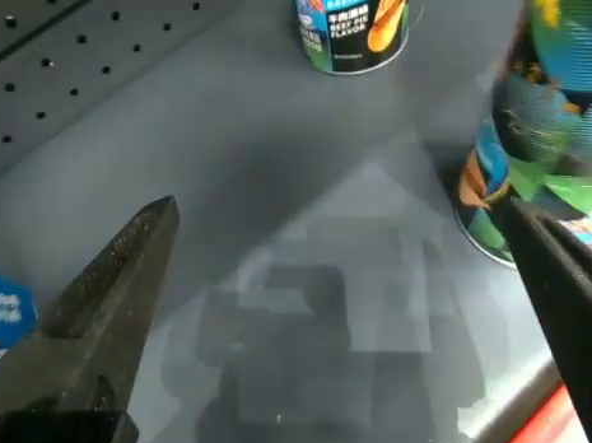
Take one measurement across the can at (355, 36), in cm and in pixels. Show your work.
Physical size: about 6.0 cm
Edges: (302, 36), (405, 36)
Size in pixels = 405 - 302 = 103 px
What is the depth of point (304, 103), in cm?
24.5
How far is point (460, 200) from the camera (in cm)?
19.0
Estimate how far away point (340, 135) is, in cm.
23.0
